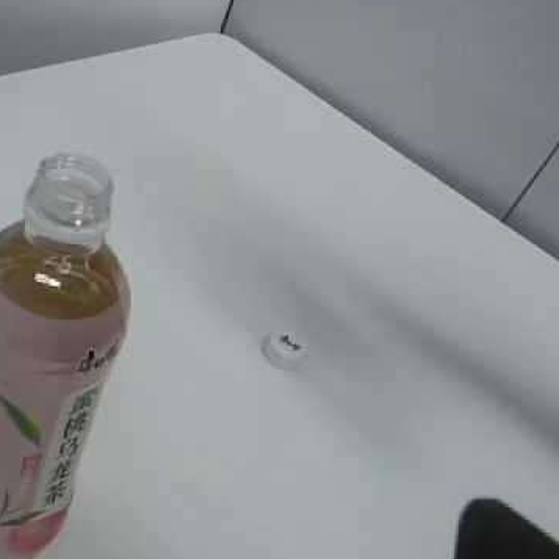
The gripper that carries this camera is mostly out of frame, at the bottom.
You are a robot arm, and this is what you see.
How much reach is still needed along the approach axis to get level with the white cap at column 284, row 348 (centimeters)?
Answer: roughly 40.5 cm
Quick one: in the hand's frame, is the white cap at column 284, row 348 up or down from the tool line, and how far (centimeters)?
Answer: down by 13.1 cm
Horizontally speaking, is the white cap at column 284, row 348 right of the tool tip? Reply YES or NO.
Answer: YES
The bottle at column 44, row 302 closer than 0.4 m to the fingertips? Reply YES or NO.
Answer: YES
